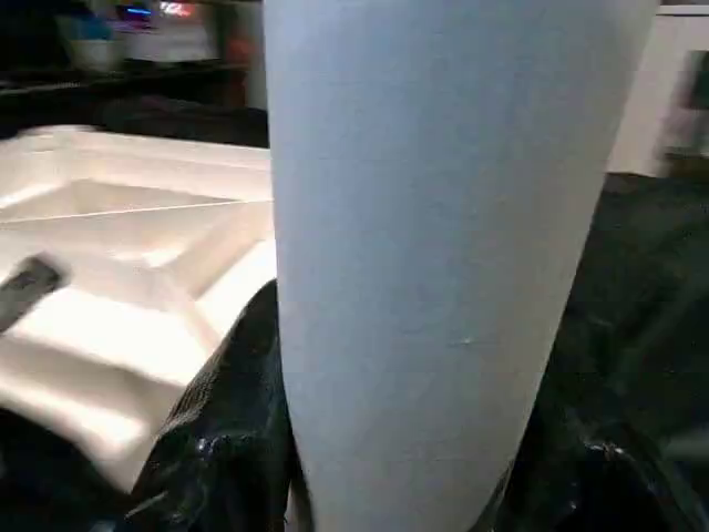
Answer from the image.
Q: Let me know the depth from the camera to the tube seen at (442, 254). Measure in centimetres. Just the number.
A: 5.0
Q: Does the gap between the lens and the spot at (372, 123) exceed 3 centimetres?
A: yep
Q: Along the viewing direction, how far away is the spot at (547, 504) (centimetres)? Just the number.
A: 6.6
